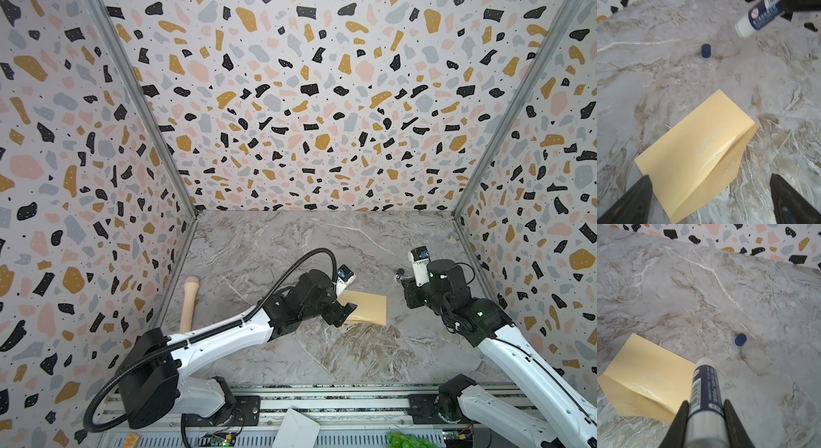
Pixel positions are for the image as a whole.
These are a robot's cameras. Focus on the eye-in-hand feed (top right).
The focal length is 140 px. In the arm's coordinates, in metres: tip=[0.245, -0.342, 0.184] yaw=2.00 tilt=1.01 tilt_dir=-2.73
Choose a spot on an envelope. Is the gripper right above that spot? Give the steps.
Envelope: at (694, 152)
Spot straight below the gripper: (707, 192)
Error right in the picture ~ -0.027 m
Error up in the picture ~ 0.062 m
Picture right, in the arm's axes = (cos(yaw), sin(yaw)) = (cos(2.00), sin(2.00)) = (-0.416, 0.909)
Picture up, in the arm's axes = (-sin(yaw), cos(yaw)) = (-0.909, -0.416)
Move = error right * picture right + error up * picture up = -0.027 * (-0.416, 0.909) + 0.062 * (-0.909, -0.416) = (-0.045, -0.050) m
Goal = tip + move = (0.245, -0.342) + (-0.045, -0.050) = (0.200, -0.392) m
Distance to move = sqrt((-0.045)**2 + (-0.050)**2) = 0.067 m
Lined up (within 0.02 m)? 0.067 >= 0.02, so no
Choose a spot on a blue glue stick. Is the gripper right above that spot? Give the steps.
Blue glue stick: at (764, 9)
Spot straight below the gripper: (707, 192)
Error right in the picture ~ 0.056 m
Error up in the picture ~ 0.154 m
Picture right, in the arm's axes = (cos(yaw), sin(yaw)) = (cos(2.00), sin(2.00)) = (-0.416, 0.909)
Picture up, in the arm's axes = (-sin(yaw), cos(yaw)) = (-0.909, -0.416)
Move = error right * picture right + error up * picture up = 0.056 * (-0.416, 0.909) + 0.154 * (-0.909, -0.416) = (-0.163, -0.013) m
Goal = tip + move = (0.245, -0.342) + (-0.163, -0.013) = (0.082, -0.355) m
Distance to move = sqrt((-0.163)**2 + (-0.013)**2) = 0.164 m
Lined up (within 0.02 m)? 0.164 >= 0.02, so no
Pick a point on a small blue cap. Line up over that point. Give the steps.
Small blue cap: at (706, 50)
Spot straight below the gripper: (707, 192)
Error right in the picture ~ -0.008 m
Error up in the picture ~ 0.296 m
Picture right, in the arm's axes = (cos(yaw), sin(yaw)) = (cos(2.00), sin(2.00)) = (-0.416, 0.909)
Picture up, in the arm's axes = (-sin(yaw), cos(yaw)) = (-0.909, -0.416)
Move = error right * picture right + error up * picture up = -0.008 * (-0.416, 0.909) + 0.296 * (-0.909, -0.416) = (-0.266, -0.130) m
Goal = tip + move = (0.245, -0.342) + (-0.266, -0.130) = (-0.021, -0.472) m
Distance to move = sqrt((-0.266)**2 + (-0.130)**2) = 0.296 m
Lined up before the move (within 0.02 m)? 0.296 >= 0.02, so no
